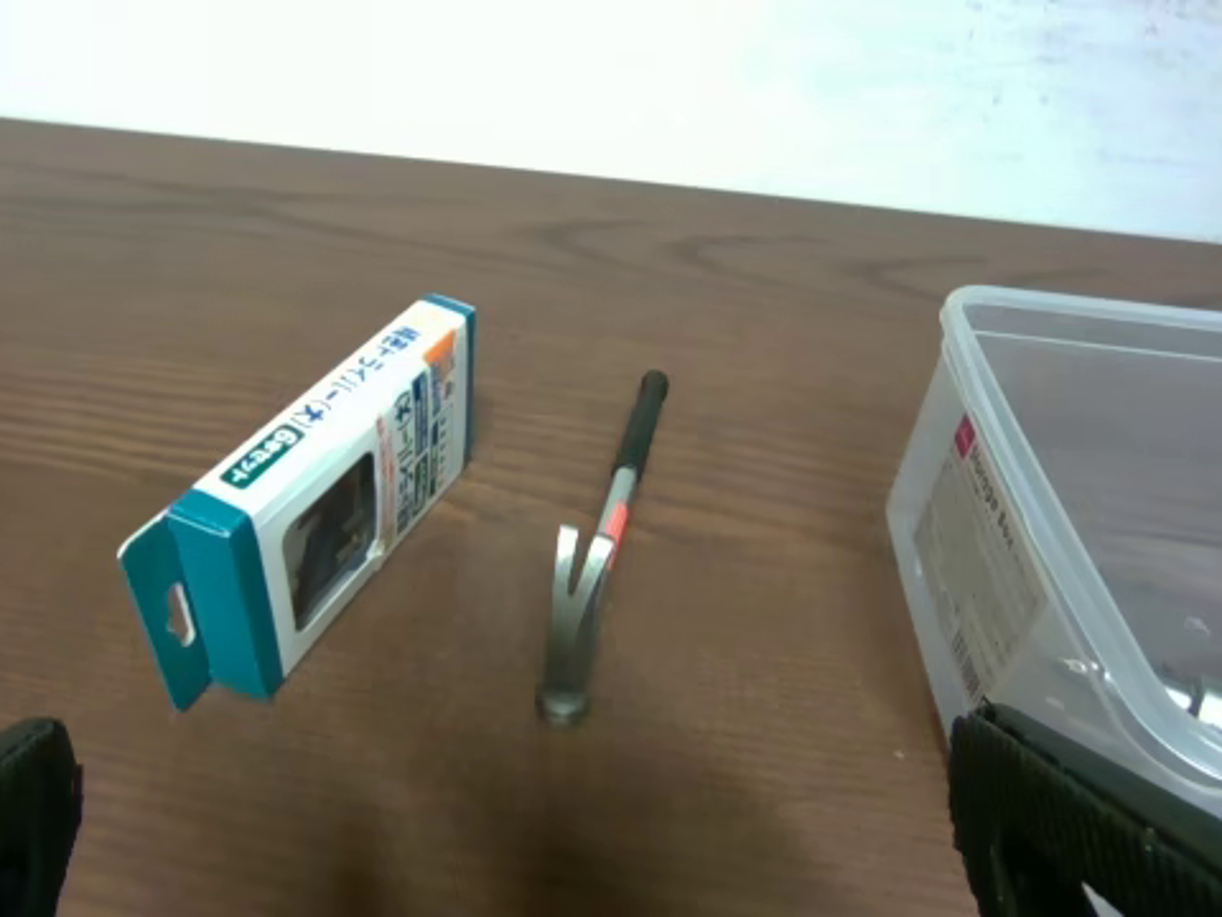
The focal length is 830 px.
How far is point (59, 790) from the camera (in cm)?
8.7
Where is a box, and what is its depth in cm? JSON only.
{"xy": [248, 564], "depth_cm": 22.4}
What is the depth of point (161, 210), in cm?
51.7
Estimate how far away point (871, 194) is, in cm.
58.2
